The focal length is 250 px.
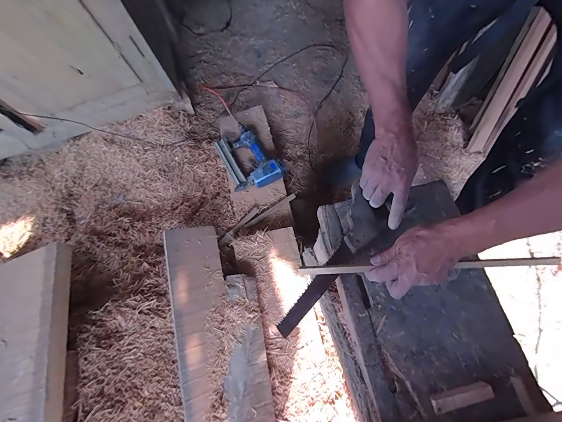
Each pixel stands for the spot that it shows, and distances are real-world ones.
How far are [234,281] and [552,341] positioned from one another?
45.18 inches

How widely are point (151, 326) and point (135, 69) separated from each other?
0.769 metres

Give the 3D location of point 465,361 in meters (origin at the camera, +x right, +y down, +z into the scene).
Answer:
(0.299, 0.245, 0.406)

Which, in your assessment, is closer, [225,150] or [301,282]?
[301,282]

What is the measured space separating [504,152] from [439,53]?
0.333 meters

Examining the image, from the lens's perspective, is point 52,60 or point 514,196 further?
point 52,60

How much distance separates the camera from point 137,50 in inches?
29.09

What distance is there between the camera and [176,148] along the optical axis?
0.933m

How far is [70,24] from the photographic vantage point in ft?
2.202

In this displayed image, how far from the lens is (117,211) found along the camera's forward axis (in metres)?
0.861

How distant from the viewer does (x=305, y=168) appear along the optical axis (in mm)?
1017

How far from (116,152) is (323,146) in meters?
0.816

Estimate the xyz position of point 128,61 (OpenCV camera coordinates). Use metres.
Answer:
(-0.465, -0.455, 0.761)

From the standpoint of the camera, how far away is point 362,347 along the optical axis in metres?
0.414

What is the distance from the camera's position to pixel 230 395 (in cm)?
54.7

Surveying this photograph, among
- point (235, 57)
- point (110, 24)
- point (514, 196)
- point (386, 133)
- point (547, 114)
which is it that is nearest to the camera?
point (514, 196)

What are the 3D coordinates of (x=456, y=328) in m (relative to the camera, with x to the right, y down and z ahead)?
(0.295, 0.198, 0.421)

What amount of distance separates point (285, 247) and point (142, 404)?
0.478 meters

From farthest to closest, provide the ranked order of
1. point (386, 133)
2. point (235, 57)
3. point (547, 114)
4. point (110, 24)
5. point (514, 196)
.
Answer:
point (235, 57) → point (110, 24) → point (547, 114) → point (386, 133) → point (514, 196)

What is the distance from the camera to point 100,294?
2.236ft

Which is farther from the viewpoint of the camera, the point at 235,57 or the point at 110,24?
the point at 235,57

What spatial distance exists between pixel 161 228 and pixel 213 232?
22.0 cm

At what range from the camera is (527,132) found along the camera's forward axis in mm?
552
